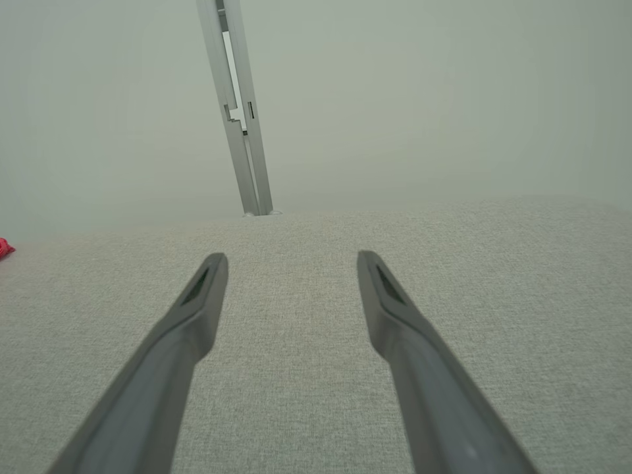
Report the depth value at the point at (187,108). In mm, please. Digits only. 693
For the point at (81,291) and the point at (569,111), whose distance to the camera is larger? point at (569,111)
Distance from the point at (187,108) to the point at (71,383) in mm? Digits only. 614
